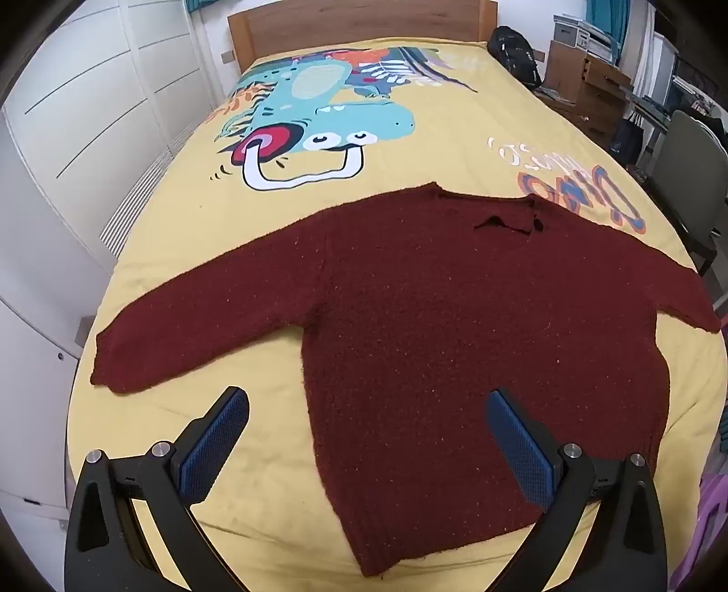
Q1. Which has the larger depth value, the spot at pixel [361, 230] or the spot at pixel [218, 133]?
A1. the spot at pixel [218, 133]

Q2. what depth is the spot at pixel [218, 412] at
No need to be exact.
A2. 8 cm

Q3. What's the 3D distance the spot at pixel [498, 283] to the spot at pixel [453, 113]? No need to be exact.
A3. 59 cm

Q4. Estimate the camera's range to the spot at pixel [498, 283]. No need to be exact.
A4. 32 cm

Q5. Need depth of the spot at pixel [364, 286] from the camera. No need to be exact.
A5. 33 cm

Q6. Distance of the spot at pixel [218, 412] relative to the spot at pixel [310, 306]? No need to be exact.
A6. 22 cm

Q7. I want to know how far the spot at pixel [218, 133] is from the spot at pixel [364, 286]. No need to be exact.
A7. 79 cm

